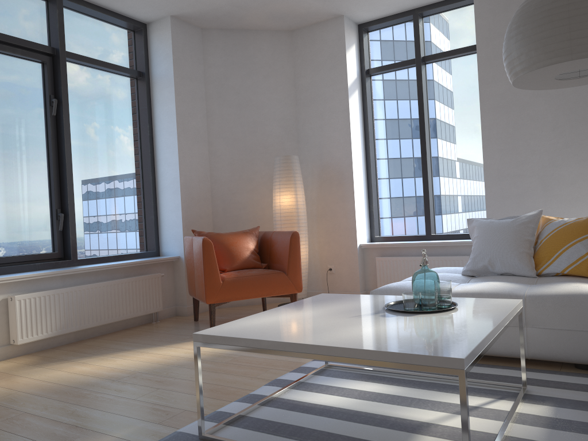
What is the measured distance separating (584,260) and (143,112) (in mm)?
4167

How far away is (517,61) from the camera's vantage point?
7.33 ft

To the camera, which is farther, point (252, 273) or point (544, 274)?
point (252, 273)

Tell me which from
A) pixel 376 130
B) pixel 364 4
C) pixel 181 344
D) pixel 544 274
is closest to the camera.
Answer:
pixel 544 274

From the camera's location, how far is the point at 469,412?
2.20m

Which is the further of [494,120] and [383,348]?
[494,120]

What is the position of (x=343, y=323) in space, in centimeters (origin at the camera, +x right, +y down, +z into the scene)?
(20, 43, 211)

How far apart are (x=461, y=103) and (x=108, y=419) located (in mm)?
4326

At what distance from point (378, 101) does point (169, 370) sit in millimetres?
3749

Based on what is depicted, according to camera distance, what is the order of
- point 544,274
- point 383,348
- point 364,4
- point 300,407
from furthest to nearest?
point 364,4 > point 544,274 > point 300,407 > point 383,348

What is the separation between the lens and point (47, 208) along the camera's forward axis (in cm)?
437

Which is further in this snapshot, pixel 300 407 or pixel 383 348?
pixel 300 407

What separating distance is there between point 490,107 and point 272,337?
3.54m

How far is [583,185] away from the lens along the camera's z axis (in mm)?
4196

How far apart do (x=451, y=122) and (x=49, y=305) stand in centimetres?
408

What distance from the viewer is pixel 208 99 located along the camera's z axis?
5454mm

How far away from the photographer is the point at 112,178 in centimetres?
495

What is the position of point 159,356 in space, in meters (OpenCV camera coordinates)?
(-0.92, 0.94, 3.51)

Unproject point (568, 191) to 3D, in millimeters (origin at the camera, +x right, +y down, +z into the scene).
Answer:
(2295, -242, 4254)

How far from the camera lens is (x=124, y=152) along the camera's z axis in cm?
509

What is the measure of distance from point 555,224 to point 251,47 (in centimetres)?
366

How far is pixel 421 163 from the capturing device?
207 inches

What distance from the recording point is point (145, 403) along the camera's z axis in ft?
8.46
